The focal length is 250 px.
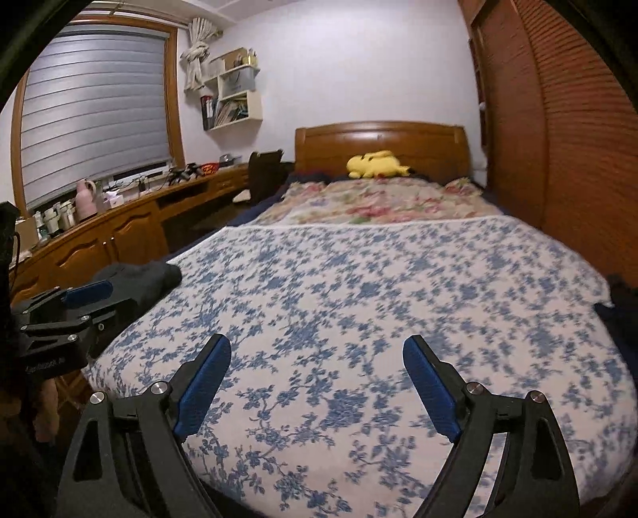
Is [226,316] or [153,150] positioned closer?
[226,316]

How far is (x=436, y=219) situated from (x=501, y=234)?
260 mm

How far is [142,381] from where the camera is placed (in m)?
0.257

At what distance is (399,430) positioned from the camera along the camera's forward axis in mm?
204

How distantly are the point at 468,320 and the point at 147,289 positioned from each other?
65.4 centimetres

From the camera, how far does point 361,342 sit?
1.103 feet

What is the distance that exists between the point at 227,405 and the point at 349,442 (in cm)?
14.0

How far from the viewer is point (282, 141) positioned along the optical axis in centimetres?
197.2

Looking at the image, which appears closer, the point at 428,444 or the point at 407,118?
the point at 428,444

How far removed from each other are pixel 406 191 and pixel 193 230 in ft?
4.493

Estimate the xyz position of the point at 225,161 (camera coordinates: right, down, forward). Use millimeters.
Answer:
(-862, -1038, 2052)

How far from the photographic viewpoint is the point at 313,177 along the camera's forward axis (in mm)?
1763

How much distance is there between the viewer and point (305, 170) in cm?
191.9

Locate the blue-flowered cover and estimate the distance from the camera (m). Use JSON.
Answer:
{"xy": [379, 299], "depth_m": 0.437}

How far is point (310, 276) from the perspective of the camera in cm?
53.4

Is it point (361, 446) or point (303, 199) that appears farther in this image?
point (303, 199)

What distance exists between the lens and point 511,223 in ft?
2.050

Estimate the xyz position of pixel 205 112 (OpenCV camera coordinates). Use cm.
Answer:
(-101.2, -145.5, 174.3)
